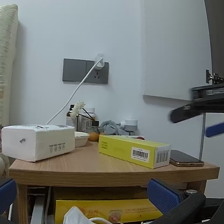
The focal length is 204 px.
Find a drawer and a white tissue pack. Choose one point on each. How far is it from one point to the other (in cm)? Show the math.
Drawer: at (103, 208), depth ≈ 33.1 cm
White tissue pack: at (38, 142), depth ≈ 33.1 cm
Offset across the image ≈ 15.9 cm
Depth offset = 33.1 - 33.1 = 0.0 cm
Distance = √(offset across the image² + depth offset²) = √(15.9² + 0.0²) = 15.9 cm
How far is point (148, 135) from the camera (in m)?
0.786
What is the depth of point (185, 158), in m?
0.376
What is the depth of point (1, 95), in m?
0.591
